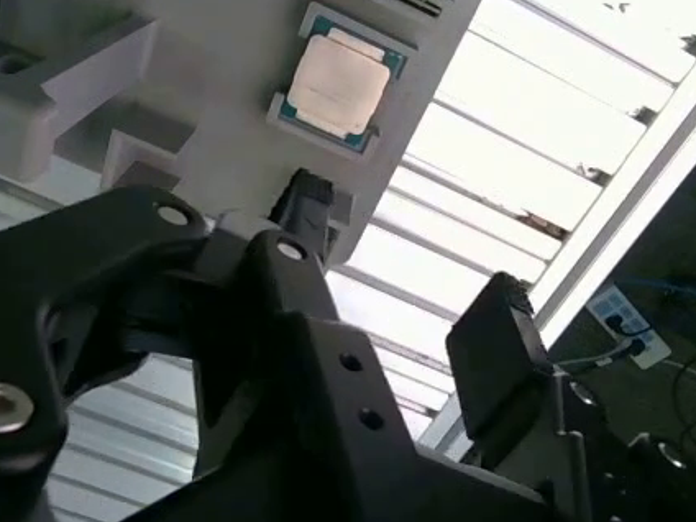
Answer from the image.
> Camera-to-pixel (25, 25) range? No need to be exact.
33 cm.
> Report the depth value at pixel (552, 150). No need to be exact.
36 cm.
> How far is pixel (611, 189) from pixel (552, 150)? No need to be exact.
4 cm.
